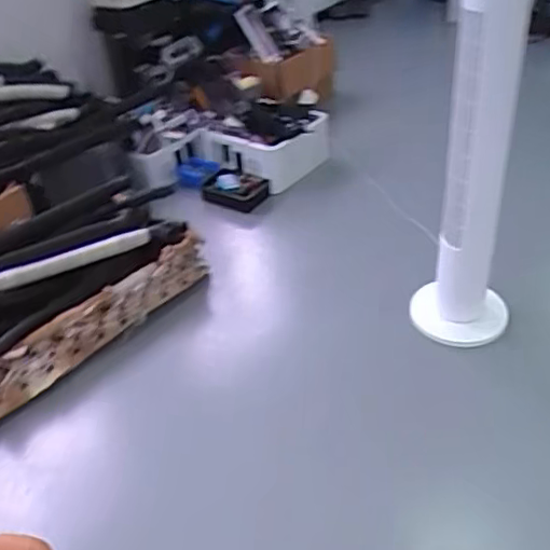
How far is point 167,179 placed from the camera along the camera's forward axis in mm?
2830

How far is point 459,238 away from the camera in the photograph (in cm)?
179.5

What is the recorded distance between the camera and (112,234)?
2.073m

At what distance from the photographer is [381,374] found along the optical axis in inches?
76.38

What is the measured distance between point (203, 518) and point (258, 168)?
146.3 centimetres

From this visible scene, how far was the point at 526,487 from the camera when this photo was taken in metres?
1.841

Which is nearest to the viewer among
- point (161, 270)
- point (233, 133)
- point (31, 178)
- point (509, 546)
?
point (509, 546)

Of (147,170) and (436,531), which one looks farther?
(147,170)

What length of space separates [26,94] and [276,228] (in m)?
1.179

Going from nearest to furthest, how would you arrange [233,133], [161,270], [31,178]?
[161,270]
[31,178]
[233,133]

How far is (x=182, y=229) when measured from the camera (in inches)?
86.54

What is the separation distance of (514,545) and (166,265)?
4.378 feet

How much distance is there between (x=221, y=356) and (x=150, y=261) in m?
0.384

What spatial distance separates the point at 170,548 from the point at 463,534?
845 mm

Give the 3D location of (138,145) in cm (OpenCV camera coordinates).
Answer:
(-60.0, -57.3, 280.2)

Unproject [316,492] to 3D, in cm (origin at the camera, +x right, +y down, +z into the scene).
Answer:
(12.3, 63.7, 187.1)

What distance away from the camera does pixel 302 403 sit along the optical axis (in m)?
1.949

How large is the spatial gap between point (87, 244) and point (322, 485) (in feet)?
3.389

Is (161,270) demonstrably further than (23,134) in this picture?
No

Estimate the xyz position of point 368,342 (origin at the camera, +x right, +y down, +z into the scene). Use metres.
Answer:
(0.291, 0.209, 1.962)

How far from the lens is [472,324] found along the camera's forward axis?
1845 mm

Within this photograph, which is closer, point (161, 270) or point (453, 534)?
point (453, 534)

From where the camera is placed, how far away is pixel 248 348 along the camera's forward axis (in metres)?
2.010
